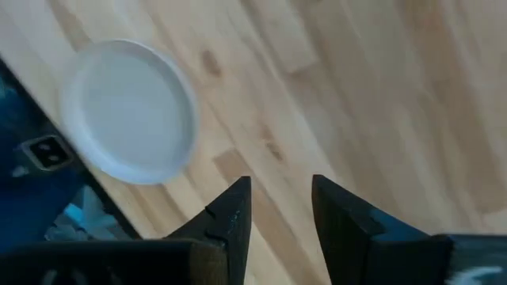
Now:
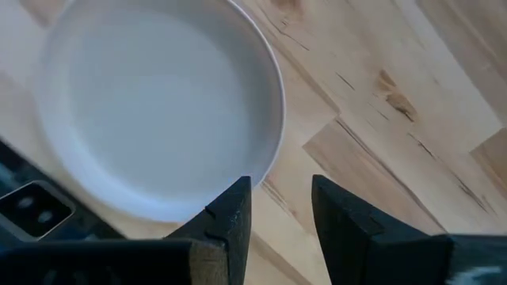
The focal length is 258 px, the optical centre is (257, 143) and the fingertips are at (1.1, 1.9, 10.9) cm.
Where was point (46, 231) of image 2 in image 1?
[52, 165]
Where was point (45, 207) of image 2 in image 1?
[55, 153]
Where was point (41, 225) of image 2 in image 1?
[50, 161]
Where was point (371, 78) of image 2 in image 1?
[258, 129]
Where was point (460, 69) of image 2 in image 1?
[315, 139]
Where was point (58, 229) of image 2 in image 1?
[60, 167]
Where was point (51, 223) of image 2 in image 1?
[56, 162]
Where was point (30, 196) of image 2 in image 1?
[48, 144]
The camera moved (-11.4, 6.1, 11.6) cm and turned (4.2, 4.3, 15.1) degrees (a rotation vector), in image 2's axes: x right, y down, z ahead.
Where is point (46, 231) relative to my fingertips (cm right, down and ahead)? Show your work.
Match in image 1: (52, 165)
Lens distortion: small, but the shift is too small to rely on once the turn is undone
Estimated depth ≈ 20.4 cm
Right of the camera ≈ -16.9 cm
Down from the camera ≈ 7.1 cm
From the fingertips = (right, down, depth) - fingertips = (-16.9, 7.1, 20.4) - (1.1, 1.9, 10.9) = (-18.0, 5.2, 9.5) cm
Between the fingers? no
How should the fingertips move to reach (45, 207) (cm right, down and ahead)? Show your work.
Match in image 1: (55, 153)
Lens distortion: small
Corrected for the turn = (55, 153) rotated by (-4.2, -4.3, -15.1) degrees = (32, 232)
Disparity in y = 232 - 207 = 25 px
Pixels from centre = 232 - 143 = 89 px
Depth = (focal length · move down - pixels from centre · move ahead) / disparity = (258 · 6.1 - 89 · 11.6) / 25 = (1573.8 - 1032.4) / 25 = 541.4 / 25 = 21.7 cm
Right of the camera ≈ -18.1 cm
Down from the camera ≈ 5.4 cm
From the fingertips = (right, down, depth) - fingertips = (-18.1, 5.4, 21.7) - (1.1, 1.9, 10.9) = (-19.2, 3.5, 10.8) cm
Between the fingers? no
